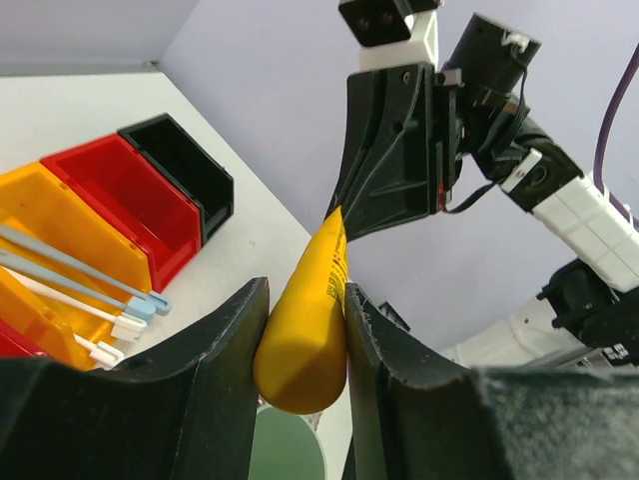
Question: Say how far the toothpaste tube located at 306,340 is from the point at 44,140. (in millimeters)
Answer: 546

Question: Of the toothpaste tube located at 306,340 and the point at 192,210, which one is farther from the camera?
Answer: point at 192,210

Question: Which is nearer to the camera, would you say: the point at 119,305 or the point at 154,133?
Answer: point at 119,305

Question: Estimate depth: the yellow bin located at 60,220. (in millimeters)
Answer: 403

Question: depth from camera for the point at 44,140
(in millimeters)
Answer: 500

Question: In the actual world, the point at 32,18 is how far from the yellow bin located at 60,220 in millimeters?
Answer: 323

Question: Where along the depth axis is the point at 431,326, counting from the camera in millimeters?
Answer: 933

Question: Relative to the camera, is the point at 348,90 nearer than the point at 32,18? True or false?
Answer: True

